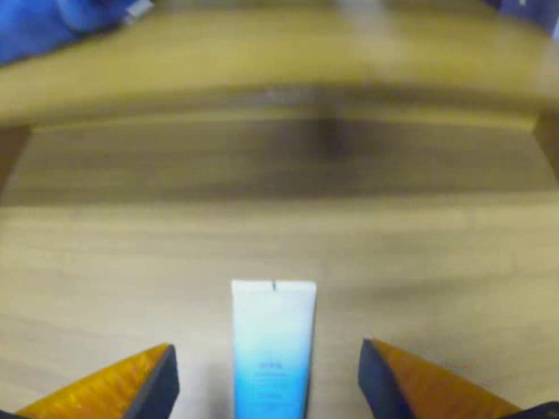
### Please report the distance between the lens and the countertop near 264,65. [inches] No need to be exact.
about 6 inches

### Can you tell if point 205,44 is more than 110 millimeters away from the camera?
yes

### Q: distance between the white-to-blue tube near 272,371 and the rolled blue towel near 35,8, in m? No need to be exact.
about 0.25 meters

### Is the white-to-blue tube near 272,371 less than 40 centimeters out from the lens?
yes

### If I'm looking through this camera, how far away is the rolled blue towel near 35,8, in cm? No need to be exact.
about 14 centimeters

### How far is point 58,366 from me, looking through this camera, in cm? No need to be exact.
about 18 centimeters

